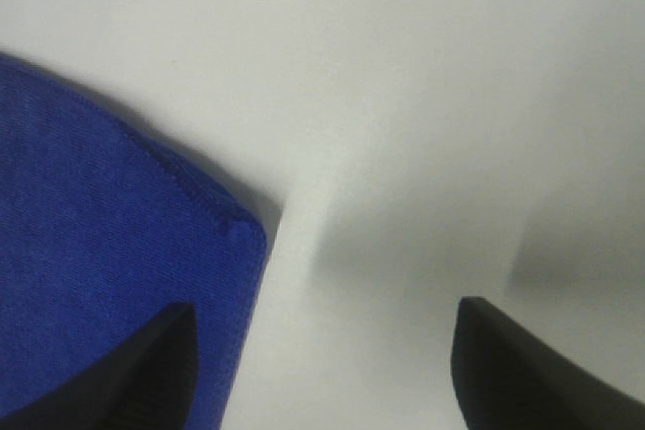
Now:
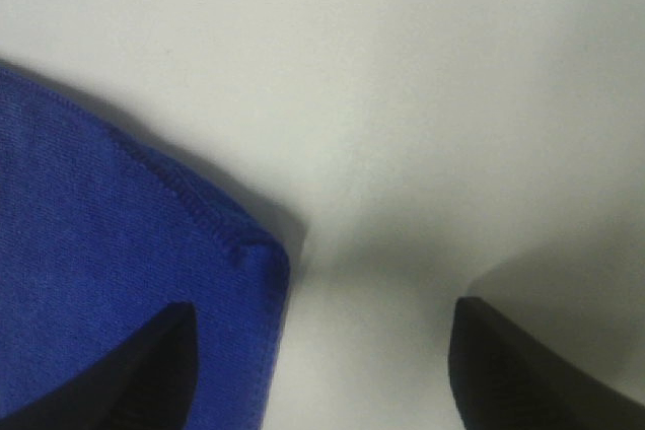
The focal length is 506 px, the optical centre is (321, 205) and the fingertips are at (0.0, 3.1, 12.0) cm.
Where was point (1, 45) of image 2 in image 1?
[19, 45]
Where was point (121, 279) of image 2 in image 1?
[115, 253]
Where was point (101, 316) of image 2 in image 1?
[93, 287]
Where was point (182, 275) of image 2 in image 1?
[171, 250]
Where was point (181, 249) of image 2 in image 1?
[173, 227]
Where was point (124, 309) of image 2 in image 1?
[115, 280]
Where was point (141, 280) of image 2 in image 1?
[133, 254]
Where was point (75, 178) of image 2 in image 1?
[80, 164]
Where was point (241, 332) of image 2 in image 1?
[221, 299]
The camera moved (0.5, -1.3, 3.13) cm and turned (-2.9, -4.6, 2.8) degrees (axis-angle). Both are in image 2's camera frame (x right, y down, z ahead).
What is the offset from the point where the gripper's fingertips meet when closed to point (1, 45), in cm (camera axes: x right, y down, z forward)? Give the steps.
In image 1: (19, 45)
Lens distortion: small
With the camera's turn undone = (19, 45) rotated by (2.9, 4.6, -2.8) degrees = (60, 38)
Parallax in x = 60 - 1 = 59 px
Pixels from centre = 60 - 321 = -261 px
Depth = (focal length * move right - pixels from centre * move ahead) / parallax = (506 * 0.5 - (-261) * 3.13) / 59 = (253 - (-816.93)) / 59 = 1069.93 / 59 = 18.1 cm
Right of the camera = (x - centre x) * depth / focal length = (1 - 321) * 18.1 / 506 = -11.4 cm
Down from the camera = (y - centre y) * depth / focal length = (45 - 205) * 18.1 / 506 = -5.7 cm
Offset = (right, down, depth) - fingertips = (-11.4, -5.7, 18.1) - (0.0, 3.1, 12.0) = (-11.4, -8.8, 6.1) cm
If I closed now, would that point be between the fingertips? no
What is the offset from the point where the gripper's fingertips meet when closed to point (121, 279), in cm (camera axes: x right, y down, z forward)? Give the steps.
In image 1: (115, 253)
Lens distortion: small
With the camera's turn undone = (115, 253) rotated by (2.9, 4.6, -2.8) degrees = (164, 235)
Parallax in y = 235 - 279 = -44 px
Pixels from centre = 235 - 205 = 30 px
Depth = (focal length * move down - pixels from centre * move ahead) / parallax = (506 * (-1.3) - 30 * 3.13) / (-44) = (-657.8 - 93.9) / (-44) = -751.7 / (-44) = 17.1 cm
Right of the camera = (x - centre x) * depth / focal length = (121 - 321) * 17.1 / 506 = -6.8 cm
Down from the camera = (y - centre y) * depth / focal length = (279 - 205) * 17.1 / 506 = 2.5 cm
Offset = (right, down, depth) - fingertips = (-6.8, 2.5, 17.1) - (0.0, 3.1, 12.0) = (-6.8, -0.6, 5.1) cm
If I closed now, would that point be between the fingertips? no
